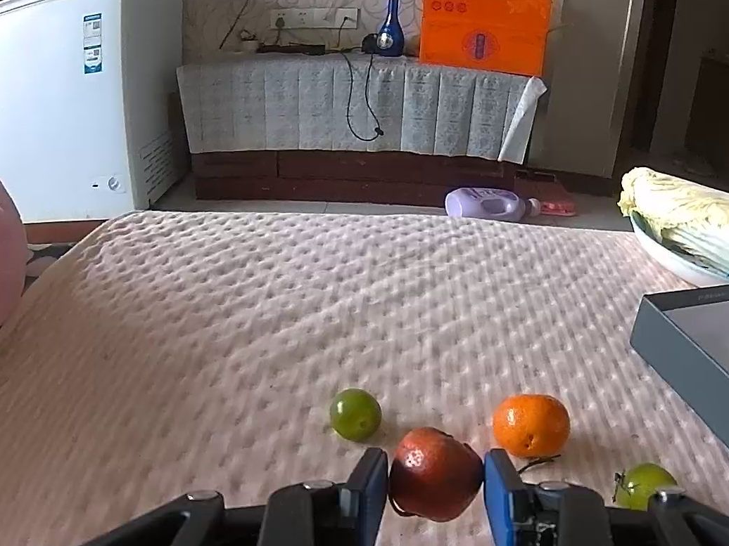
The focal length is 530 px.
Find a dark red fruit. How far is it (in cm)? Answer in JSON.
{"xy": [436, 476], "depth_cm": 15.3}
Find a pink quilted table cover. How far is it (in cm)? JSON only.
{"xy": [227, 320], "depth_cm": 35.4}
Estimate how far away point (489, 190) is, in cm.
176.6
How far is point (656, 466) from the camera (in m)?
0.245
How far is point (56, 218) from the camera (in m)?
1.477
